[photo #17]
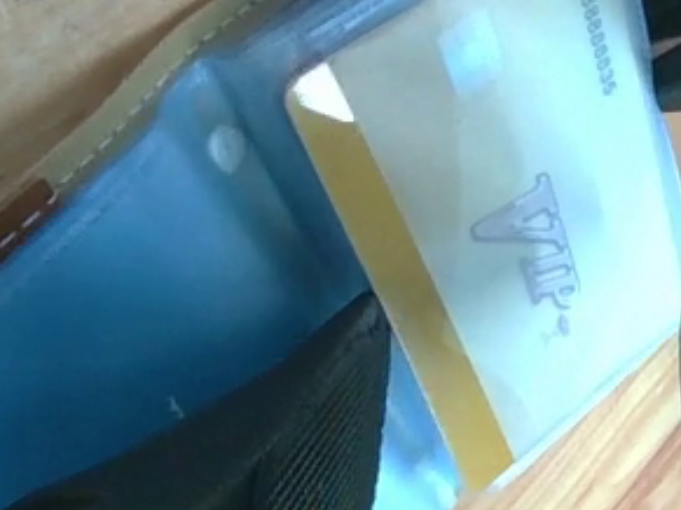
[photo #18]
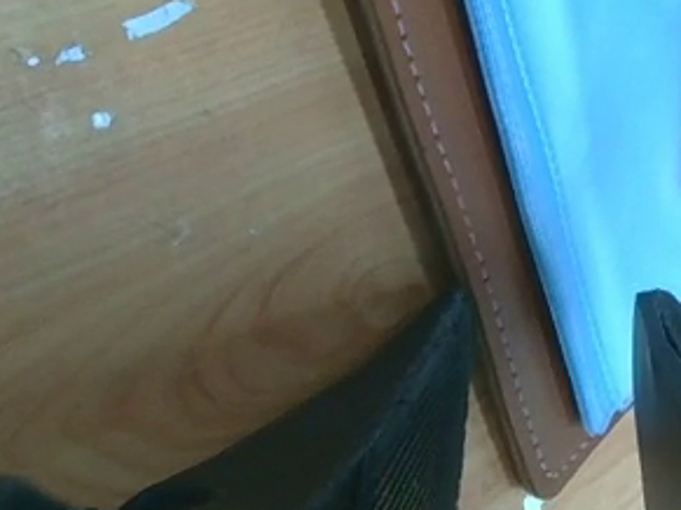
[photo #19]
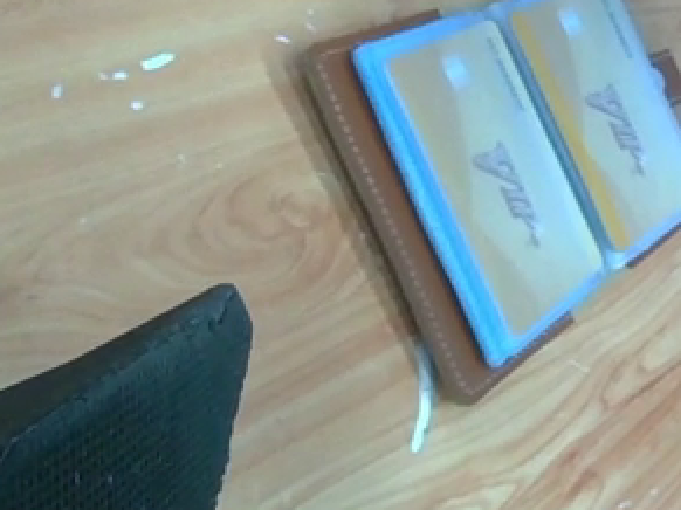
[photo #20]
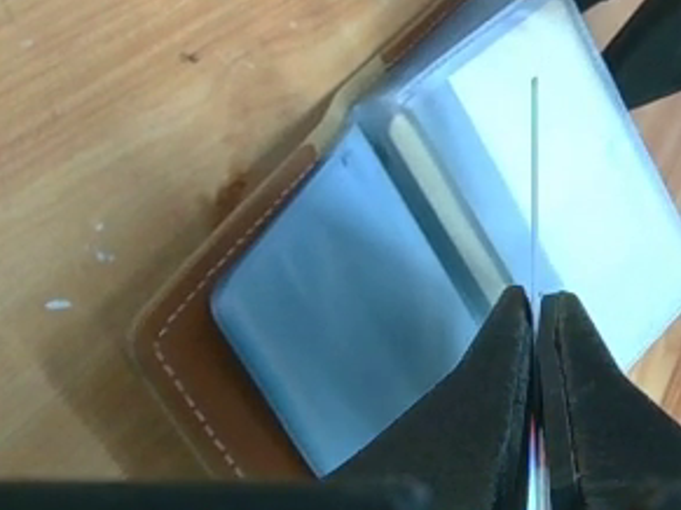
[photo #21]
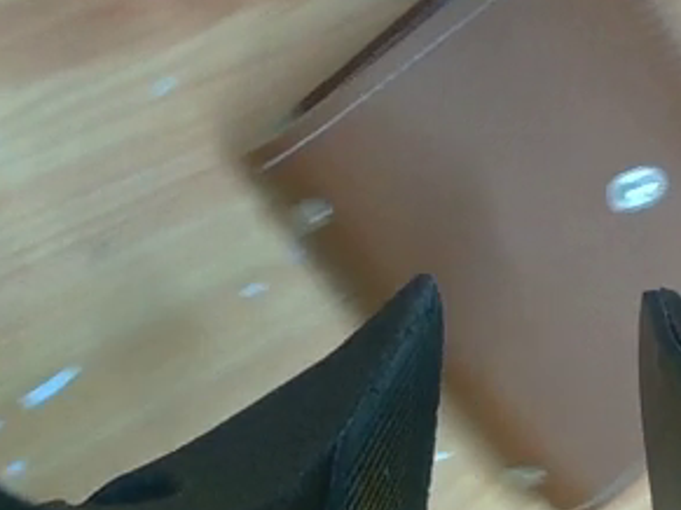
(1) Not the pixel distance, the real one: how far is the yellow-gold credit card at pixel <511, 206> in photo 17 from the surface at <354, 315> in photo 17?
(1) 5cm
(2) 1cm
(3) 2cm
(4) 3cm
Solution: 4
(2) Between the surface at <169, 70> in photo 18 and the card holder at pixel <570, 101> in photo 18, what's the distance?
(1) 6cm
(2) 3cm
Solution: 1
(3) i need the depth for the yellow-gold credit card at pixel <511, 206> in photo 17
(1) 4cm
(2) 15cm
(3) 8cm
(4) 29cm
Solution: 2
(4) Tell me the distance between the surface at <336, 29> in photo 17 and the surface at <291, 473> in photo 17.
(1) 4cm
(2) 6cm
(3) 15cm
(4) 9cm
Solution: 2
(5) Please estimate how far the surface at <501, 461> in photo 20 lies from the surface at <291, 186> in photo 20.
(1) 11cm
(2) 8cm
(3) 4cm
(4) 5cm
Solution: 1
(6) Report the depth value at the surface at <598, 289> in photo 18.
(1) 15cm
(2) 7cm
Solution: 1
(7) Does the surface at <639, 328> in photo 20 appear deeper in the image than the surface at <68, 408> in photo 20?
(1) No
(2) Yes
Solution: 2
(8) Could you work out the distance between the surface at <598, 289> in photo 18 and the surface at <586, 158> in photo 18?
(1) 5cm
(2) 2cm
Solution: 2
